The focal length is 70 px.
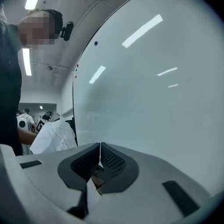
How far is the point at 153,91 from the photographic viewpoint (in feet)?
0.481

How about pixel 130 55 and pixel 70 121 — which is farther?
pixel 70 121

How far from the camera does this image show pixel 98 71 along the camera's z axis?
295 millimetres

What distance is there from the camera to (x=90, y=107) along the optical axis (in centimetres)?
35.8

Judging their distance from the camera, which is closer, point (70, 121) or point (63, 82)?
point (70, 121)

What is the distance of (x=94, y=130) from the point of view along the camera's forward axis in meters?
0.339

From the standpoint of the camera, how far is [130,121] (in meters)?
0.195

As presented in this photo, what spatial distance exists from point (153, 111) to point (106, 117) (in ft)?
0.576

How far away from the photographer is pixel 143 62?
5.98 inches

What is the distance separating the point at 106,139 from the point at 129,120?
0.473 ft

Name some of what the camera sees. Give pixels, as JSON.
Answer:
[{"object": "printed sheet", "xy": [56, 137]}]

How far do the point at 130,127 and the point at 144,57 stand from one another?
205 millimetres

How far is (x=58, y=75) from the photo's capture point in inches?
78.63

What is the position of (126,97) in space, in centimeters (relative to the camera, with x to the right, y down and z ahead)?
(4.5, -4.5, 20.1)

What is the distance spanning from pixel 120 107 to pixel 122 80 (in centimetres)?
9.3

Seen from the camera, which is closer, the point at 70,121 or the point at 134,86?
the point at 134,86

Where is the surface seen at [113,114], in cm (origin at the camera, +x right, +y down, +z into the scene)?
(0.4, 0.9, 24.4)

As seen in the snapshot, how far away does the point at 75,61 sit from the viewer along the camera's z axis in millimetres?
1577
